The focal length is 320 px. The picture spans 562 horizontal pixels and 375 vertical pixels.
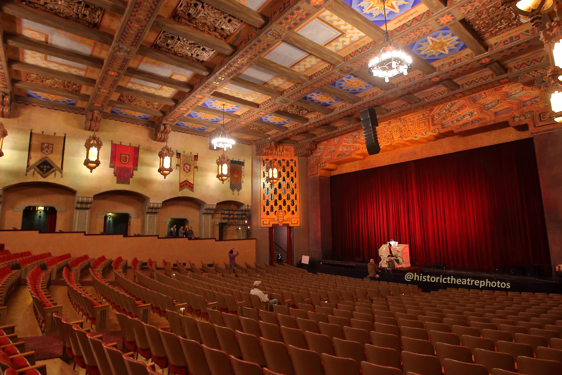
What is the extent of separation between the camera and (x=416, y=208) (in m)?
13.3

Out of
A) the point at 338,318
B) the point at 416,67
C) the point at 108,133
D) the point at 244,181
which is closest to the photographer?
the point at 338,318

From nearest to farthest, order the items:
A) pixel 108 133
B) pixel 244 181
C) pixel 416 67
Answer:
pixel 416 67
pixel 108 133
pixel 244 181

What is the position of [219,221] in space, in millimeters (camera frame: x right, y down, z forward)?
(-2858, 1600, 15278)

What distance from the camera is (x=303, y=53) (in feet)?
27.1

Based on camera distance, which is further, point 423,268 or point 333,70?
point 423,268

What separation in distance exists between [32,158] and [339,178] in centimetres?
1249

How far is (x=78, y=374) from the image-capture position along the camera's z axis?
3.27 m

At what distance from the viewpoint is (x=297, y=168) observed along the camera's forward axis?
15.8m

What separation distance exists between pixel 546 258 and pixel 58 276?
43.3ft

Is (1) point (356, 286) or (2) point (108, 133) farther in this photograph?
(2) point (108, 133)

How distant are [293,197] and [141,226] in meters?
6.77

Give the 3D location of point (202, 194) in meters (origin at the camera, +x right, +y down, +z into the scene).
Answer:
(-3.45, 0.28, 14.44)

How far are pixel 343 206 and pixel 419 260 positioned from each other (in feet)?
15.0

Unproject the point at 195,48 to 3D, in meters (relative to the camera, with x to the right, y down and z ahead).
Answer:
(-2.12, -3.49, 8.14)

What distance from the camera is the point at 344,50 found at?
26.4ft

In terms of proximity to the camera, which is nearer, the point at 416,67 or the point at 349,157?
the point at 416,67

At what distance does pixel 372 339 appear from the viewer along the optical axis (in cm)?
334

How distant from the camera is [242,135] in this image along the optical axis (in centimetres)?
1486

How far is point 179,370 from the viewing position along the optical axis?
10.2ft

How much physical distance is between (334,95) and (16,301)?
917 cm

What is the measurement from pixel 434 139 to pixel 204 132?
9.67 m

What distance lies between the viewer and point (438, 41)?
764cm
